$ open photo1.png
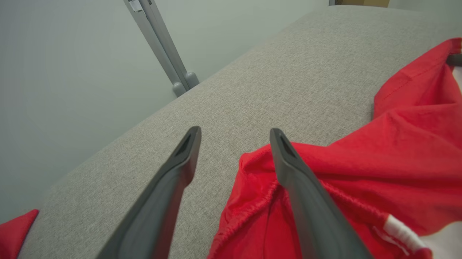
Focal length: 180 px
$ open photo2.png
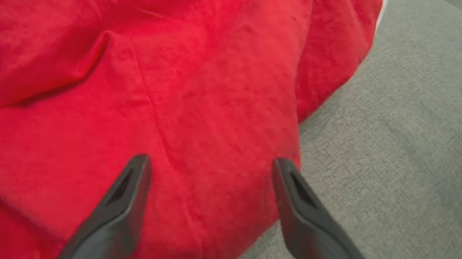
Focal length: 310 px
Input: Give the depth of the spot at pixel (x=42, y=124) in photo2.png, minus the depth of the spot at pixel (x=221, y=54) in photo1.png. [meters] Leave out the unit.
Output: -0.522
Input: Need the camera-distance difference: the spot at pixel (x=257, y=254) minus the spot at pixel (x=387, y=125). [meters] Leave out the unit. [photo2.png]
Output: -0.080
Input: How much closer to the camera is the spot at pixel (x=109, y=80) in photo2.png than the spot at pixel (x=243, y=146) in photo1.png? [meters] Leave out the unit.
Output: 0.046
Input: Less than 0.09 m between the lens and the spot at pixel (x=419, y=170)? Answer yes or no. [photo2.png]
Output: no
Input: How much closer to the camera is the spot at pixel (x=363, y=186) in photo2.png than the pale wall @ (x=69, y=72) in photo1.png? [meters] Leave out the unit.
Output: 0.184
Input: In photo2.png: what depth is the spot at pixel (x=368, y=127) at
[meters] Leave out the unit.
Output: 0.210
